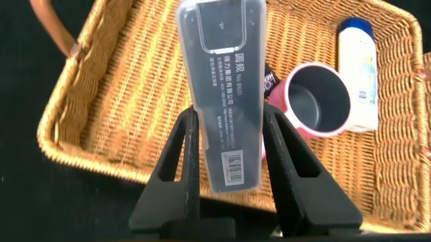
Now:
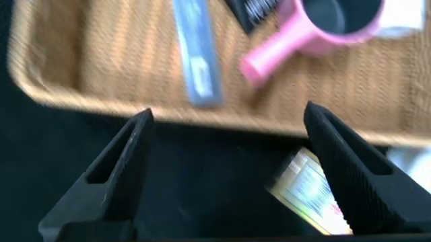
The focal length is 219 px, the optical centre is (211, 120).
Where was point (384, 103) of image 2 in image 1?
[351, 185]
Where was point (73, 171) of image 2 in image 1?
[56, 225]
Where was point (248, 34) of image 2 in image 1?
hidden
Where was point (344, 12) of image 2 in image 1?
[319, 106]
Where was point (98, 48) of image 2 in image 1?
[109, 107]
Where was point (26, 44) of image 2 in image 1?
[55, 105]
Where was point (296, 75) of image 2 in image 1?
hidden
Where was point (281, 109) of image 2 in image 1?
[264, 181]
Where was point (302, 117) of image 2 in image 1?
hidden
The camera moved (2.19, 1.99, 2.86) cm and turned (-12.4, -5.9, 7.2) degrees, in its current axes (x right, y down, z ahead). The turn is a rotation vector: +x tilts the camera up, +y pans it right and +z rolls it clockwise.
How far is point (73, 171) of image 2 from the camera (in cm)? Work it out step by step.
In image 1: (56, 225)
Lens distortion: small
Without the rotation = (56, 225) rotated by (12.4, 5.9, -7.2) degrees = (107, 182)
Parallax in x = 107 - 73 = 34 px
Pixels from centre = 107 - 211 = -104 px
Depth = (focal length * move right - pixels from centre * move ahead) / parallax = (219 * 2.19 - (-104) * 2.86) / 34 = (479.61 - (-297.44)) / 34 = 777.05 / 34 = 22.9 cm
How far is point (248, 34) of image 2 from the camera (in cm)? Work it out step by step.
In image 1: hidden, so can't triangulate
Estimated depth: about 24.3 cm
